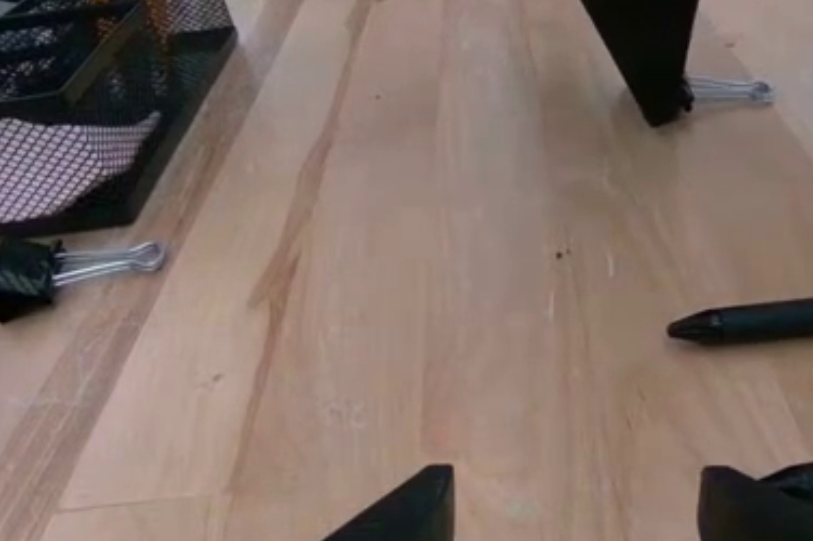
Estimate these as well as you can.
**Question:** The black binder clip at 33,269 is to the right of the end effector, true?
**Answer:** No.

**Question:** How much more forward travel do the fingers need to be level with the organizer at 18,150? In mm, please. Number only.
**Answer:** 213

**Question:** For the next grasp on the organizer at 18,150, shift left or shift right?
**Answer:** left

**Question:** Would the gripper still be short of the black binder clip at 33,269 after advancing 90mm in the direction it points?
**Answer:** Yes.

